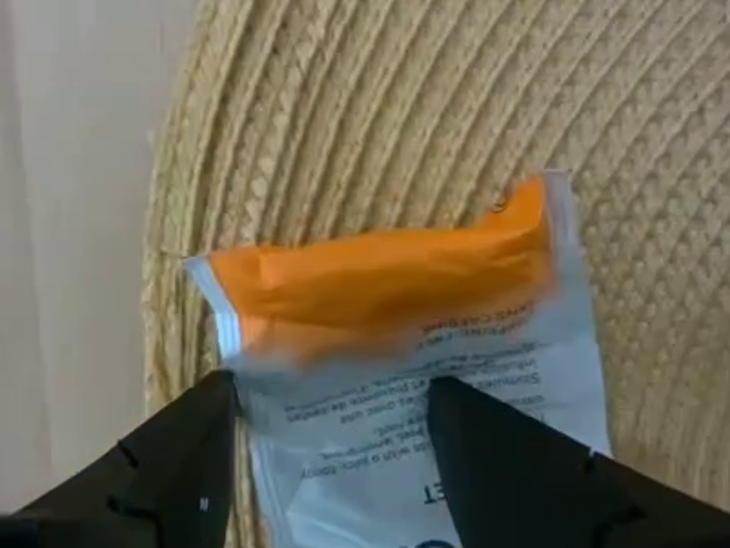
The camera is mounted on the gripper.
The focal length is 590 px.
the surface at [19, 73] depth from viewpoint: 8 cm
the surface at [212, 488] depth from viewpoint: 8 cm
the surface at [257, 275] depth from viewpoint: 10 cm
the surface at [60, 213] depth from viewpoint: 9 cm
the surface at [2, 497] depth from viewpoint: 10 cm
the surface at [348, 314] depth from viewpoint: 10 cm
